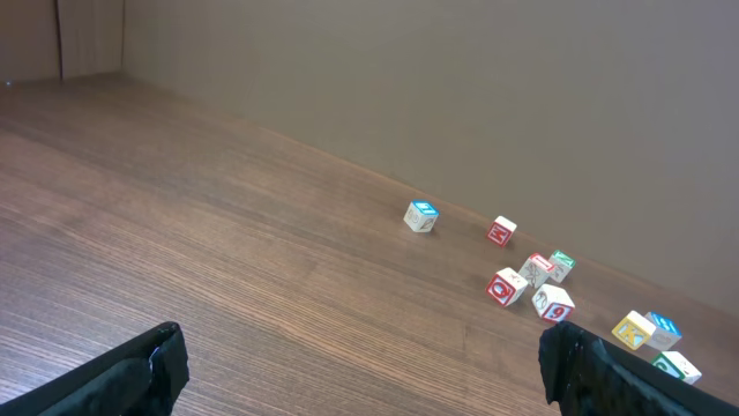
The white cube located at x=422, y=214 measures 4 centimetres across.
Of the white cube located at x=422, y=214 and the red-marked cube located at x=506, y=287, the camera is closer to the red-marked cube.
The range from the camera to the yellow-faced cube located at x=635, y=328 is 44 centimetres.
